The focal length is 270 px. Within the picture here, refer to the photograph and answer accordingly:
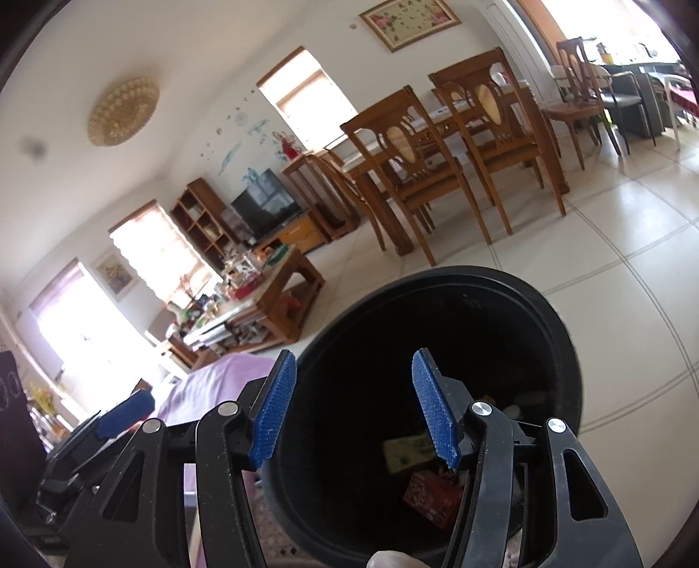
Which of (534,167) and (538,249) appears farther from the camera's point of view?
(534,167)

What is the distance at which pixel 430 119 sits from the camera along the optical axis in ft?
3.695

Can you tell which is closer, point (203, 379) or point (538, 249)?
point (203, 379)

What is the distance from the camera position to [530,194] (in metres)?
1.579

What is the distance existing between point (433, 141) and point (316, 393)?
1.584m

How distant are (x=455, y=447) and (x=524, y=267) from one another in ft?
4.624

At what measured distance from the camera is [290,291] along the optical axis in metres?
2.453

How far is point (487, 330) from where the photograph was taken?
0.258 m

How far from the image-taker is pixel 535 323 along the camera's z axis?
0.600 feet

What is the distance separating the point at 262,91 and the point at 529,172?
3359mm

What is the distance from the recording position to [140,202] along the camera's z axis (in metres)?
3.446

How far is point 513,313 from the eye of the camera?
21.7 cm

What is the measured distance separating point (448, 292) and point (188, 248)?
4906 mm

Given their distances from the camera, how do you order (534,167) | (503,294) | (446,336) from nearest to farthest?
(503,294)
(446,336)
(534,167)

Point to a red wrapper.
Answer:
[430, 496]

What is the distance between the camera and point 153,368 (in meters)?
2.943

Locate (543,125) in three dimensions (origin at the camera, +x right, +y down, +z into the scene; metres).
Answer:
(1.120, -0.972, 1.042)

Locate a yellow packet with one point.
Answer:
(406, 452)

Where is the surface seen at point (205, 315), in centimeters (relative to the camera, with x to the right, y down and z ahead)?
(-150.1, 23.3, 250.6)
